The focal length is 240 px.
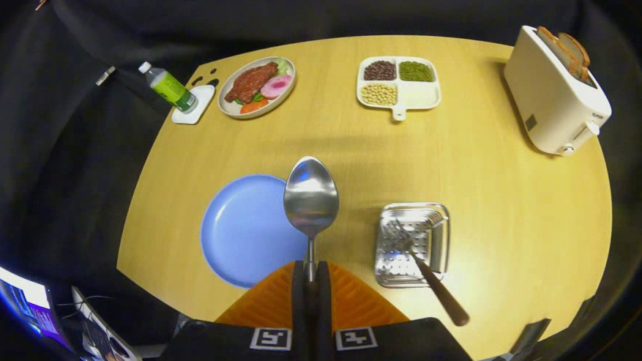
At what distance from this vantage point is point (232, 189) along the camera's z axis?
0.401 meters

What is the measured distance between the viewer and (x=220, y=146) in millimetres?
484

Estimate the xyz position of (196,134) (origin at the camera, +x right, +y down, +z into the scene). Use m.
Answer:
(-0.309, -0.130, 0.531)

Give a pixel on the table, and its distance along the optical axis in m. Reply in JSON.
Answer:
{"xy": [499, 192], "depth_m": 0.285}

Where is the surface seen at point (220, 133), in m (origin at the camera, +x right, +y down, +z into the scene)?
(-0.227, -0.121, 0.501)

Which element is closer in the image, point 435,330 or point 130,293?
point 435,330

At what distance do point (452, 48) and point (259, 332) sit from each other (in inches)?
24.88

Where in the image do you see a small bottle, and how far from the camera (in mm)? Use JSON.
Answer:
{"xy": [169, 88], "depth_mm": 478}

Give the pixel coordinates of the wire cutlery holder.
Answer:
(418, 246)

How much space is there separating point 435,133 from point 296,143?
243mm

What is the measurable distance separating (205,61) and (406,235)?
2.914ft

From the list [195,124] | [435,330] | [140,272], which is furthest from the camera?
[195,124]

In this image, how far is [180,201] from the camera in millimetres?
458

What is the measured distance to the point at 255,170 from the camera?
16.86 inches

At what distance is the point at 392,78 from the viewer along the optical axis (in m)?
0.409

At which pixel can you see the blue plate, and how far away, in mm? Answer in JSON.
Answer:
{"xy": [243, 228], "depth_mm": 380}

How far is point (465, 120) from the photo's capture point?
0.344m

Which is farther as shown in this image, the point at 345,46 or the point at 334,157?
the point at 345,46

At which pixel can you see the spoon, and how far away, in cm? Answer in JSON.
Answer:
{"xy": [311, 201], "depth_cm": 15.3}

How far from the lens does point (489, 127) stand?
326mm

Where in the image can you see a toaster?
(555, 91)

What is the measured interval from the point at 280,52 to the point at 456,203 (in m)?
0.616

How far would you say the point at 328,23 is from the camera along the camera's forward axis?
516 millimetres
